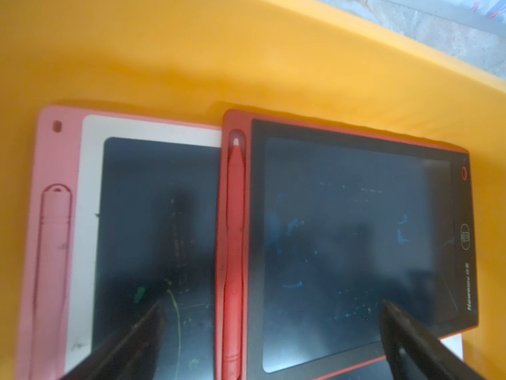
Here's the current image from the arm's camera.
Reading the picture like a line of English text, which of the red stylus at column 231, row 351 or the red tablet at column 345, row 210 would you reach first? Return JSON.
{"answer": "the red stylus"}

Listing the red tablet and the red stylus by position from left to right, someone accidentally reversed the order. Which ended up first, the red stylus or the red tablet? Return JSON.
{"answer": "the red tablet"}

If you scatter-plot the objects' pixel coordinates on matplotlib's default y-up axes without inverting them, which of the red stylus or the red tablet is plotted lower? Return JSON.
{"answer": "the red tablet"}

